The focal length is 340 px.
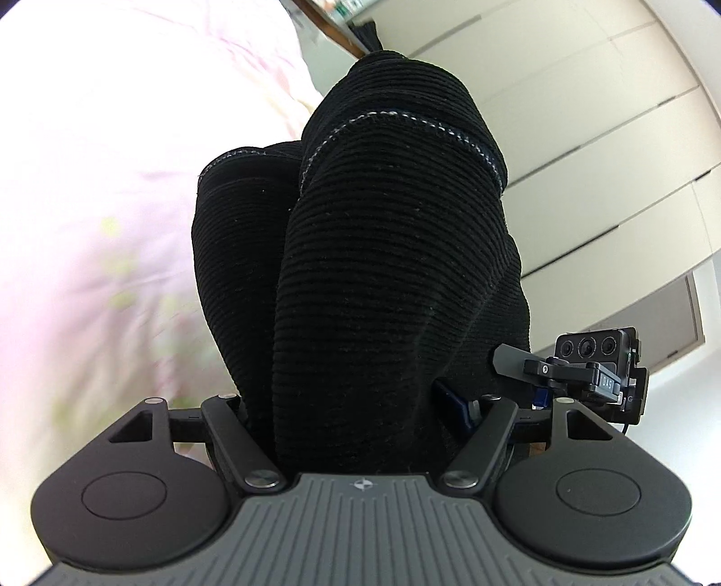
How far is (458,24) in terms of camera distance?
4.491 feet

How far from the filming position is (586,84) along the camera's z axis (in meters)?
1.180

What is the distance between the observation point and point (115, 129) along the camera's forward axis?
0.224 meters

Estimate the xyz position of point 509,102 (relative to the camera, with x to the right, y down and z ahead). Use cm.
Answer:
(69.2, -99.2, 137.1)

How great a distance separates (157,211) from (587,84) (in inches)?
73.90

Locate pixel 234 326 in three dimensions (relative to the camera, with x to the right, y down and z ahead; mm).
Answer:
(-44, 7, 105)

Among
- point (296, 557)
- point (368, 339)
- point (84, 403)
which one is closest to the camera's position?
point (296, 557)

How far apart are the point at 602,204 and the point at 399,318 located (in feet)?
5.866

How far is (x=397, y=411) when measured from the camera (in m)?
0.085

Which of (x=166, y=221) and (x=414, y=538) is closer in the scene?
(x=414, y=538)

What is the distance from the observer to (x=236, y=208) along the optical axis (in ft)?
0.361

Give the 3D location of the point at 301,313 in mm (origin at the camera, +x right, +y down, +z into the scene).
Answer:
(-16, 2, 80)

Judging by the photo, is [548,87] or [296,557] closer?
[296,557]

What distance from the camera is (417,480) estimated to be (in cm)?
6.1

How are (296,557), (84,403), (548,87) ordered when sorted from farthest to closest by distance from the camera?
(548,87) > (84,403) > (296,557)

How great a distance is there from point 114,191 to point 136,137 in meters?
0.070

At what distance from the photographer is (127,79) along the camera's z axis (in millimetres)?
239

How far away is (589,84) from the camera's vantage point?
117.6cm

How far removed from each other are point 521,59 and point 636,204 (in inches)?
36.81

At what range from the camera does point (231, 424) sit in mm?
83

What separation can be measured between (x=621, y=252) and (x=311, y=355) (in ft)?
5.962

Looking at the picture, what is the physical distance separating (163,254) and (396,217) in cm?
24.3

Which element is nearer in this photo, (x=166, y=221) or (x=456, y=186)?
(x=456, y=186)
